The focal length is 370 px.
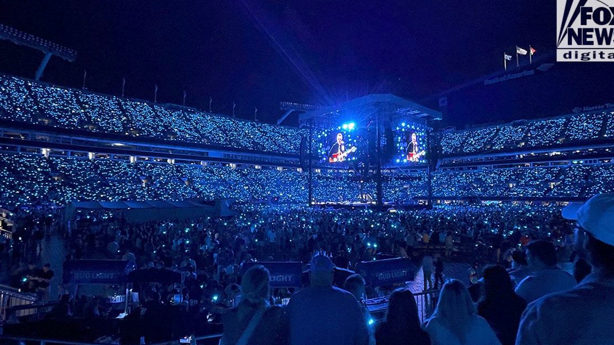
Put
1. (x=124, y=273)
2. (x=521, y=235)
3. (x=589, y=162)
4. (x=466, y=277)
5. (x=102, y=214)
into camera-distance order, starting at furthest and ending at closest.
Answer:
(x=589, y=162) → (x=102, y=214) → (x=521, y=235) → (x=466, y=277) → (x=124, y=273)

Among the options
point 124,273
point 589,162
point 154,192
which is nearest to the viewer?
point 124,273

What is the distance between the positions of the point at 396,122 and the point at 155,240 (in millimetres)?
30276

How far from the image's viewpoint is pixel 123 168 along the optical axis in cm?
4393

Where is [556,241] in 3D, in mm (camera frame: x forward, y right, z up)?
(14799, 9863, -2716)

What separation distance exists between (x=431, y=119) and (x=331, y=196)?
63.6 feet

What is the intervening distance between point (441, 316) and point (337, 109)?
3725 cm

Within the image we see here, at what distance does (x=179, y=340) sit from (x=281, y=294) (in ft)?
13.9

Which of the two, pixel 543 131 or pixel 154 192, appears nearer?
pixel 154 192

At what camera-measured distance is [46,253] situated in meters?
15.9

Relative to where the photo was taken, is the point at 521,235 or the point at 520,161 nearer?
the point at 521,235

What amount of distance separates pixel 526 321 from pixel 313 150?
40.3 meters

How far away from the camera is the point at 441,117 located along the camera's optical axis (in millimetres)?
41974

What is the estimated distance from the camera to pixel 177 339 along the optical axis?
16.6 feet

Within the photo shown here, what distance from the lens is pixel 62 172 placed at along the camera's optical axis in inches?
1477

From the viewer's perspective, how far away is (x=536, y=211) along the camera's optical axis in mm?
31190

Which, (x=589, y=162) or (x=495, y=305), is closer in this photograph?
(x=495, y=305)

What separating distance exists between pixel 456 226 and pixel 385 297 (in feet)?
42.1

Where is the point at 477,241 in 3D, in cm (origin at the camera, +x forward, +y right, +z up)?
(1556, 708, -286)

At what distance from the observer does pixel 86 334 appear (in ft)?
17.9

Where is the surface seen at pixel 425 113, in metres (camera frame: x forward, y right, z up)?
(40.06, 12.73, 6.39)

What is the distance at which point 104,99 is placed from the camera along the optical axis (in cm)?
5107

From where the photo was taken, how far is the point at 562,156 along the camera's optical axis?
53.8 metres
